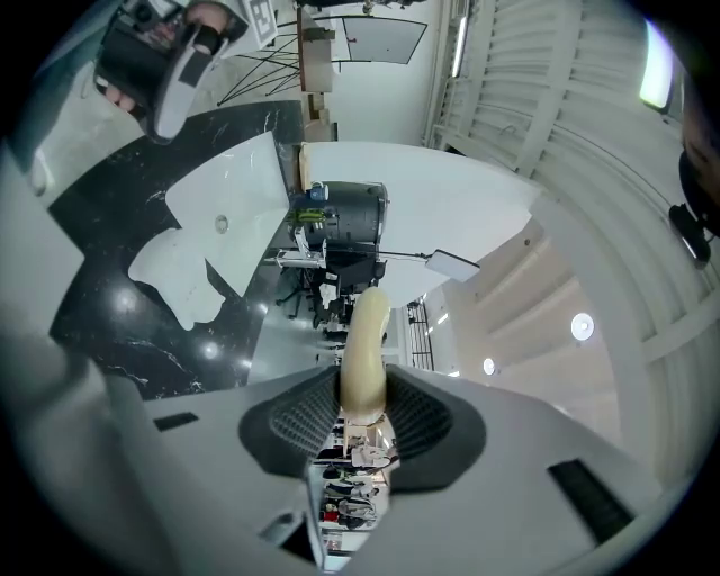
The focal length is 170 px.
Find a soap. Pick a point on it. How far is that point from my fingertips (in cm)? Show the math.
Where the fingertips would meet: pixel (350, 363), depth ≈ 10.7 cm
Soap: pixel (363, 344), depth ≈ 10.4 cm
Forward = object depth − fingertip depth = 10.4 − 10.7 = -0.3 cm
Right of the fingertips ≈ 0.9 cm
Down from the fingertips ≈ -1.5 cm
Total distance = √(forward² + right² + down²) = √((-0.3)² + 0.9² + (-1.5)²) = 1.8 cm
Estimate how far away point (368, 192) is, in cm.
153.7
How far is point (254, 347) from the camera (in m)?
0.442
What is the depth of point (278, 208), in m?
0.572
